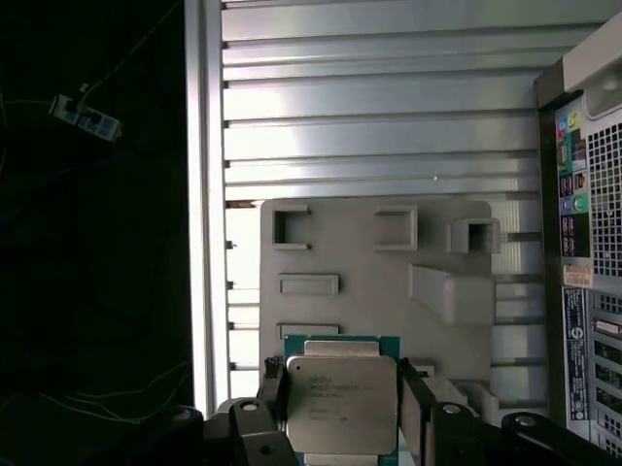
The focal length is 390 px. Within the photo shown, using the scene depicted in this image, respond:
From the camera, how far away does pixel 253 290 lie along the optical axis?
14.88 inches

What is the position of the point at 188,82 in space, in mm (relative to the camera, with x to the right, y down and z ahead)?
(-121, -158, 381)

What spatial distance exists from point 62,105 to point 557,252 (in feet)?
4.667

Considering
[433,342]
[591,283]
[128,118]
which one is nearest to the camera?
[591,283]

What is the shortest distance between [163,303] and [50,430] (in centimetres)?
57.7

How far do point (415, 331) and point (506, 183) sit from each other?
166mm

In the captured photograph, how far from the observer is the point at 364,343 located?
152 mm

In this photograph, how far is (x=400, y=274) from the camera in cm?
36.2

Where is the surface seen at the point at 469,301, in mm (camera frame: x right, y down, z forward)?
(94, 36, 223)

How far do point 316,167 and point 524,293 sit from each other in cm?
23.1

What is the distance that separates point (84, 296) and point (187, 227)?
40.4cm

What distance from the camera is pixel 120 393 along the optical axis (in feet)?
4.031

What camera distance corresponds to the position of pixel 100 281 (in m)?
1.223

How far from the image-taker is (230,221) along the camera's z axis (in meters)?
0.379

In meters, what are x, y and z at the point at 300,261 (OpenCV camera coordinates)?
(-0.008, 0.020, 0.368)

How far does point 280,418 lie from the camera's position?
0.130 m

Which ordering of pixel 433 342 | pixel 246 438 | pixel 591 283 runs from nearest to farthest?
pixel 246 438, pixel 591 283, pixel 433 342

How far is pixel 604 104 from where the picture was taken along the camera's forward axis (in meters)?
0.286

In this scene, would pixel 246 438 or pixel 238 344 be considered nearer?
pixel 246 438

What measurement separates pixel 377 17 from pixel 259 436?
39.2 cm

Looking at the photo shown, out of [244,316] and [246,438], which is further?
[244,316]

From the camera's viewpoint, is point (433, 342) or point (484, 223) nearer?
point (484, 223)

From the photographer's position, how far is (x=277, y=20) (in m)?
0.378
